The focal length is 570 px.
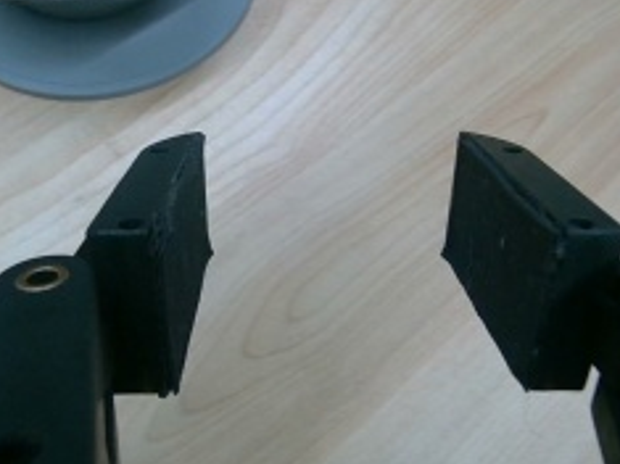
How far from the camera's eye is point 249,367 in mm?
218

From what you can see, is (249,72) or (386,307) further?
(249,72)

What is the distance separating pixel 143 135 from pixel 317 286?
10.1cm

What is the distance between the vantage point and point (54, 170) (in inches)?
9.49

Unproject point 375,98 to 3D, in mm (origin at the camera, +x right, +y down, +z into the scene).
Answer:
(30, -62, 264)

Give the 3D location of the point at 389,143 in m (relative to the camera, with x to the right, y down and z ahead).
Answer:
(0.035, -0.040, 0.256)

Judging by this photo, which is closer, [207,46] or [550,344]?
[550,344]

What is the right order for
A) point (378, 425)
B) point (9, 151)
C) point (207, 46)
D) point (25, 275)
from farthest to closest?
point (207, 46) → point (9, 151) → point (378, 425) → point (25, 275)

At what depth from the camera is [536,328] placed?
0.085 m

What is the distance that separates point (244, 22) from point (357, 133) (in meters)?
0.081

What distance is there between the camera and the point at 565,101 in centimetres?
27.0

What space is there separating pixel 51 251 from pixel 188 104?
0.087 metres

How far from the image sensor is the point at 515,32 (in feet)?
0.929

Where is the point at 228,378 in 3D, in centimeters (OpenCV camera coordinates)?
(-3.1, 5.4, 21.6)

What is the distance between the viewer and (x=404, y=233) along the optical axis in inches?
9.49

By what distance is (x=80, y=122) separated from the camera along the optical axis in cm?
25.0

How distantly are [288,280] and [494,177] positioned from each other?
0.144 meters

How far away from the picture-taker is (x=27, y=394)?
57 millimetres

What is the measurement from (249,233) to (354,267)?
0.149 feet

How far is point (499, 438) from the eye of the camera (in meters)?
0.215

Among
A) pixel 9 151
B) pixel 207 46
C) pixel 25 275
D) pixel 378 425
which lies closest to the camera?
pixel 25 275

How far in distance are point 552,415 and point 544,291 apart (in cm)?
16.0

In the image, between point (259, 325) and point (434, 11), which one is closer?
point (259, 325)
